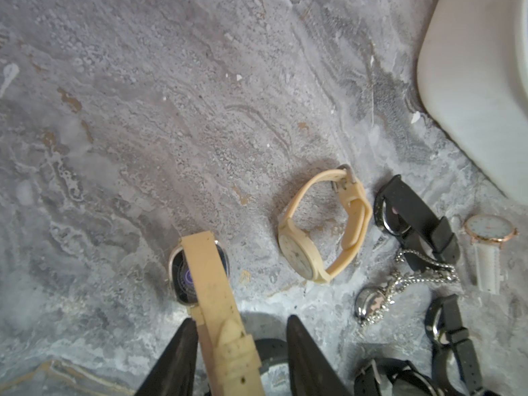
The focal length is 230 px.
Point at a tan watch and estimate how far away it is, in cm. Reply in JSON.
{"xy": [298, 247], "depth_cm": 12.4}
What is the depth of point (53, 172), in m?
0.106
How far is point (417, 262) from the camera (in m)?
0.183
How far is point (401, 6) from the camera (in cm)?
17.9
